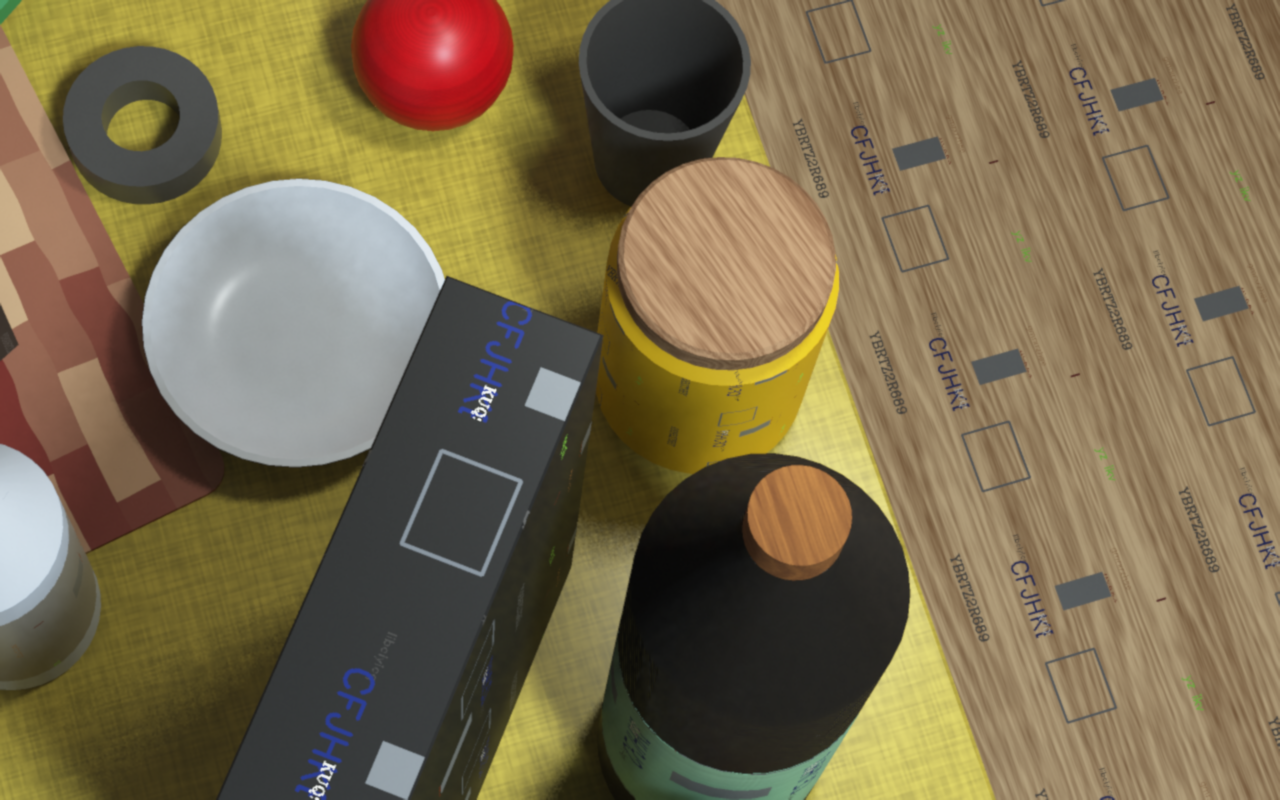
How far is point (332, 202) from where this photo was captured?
112.7 centimetres

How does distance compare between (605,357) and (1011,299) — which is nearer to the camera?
(605,357)

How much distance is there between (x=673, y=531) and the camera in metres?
0.853

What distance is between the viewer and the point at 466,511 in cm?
83.2

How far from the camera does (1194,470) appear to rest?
7.029 feet

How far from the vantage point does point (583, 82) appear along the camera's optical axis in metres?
1.074

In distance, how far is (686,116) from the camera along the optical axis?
3.817 ft

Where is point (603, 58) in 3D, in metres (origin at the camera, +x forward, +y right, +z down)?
(1.111, -0.015, -0.137)

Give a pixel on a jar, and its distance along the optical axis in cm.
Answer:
(714, 312), 100.2 cm

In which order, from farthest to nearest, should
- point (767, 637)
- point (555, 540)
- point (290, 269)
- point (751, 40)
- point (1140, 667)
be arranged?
point (751, 40) → point (1140, 667) → point (290, 269) → point (555, 540) → point (767, 637)

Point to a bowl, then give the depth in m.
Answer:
(288, 319), 1.127 m

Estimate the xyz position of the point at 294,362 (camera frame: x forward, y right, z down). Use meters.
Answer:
(1.121, -0.140, -0.015)

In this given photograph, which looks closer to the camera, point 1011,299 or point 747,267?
point 747,267

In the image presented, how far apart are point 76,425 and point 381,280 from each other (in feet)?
0.445

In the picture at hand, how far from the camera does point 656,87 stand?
115.4 centimetres

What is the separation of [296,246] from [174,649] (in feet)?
0.567

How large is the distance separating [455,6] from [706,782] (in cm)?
34.5

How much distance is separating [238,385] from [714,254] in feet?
0.730

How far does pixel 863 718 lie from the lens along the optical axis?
1095 mm
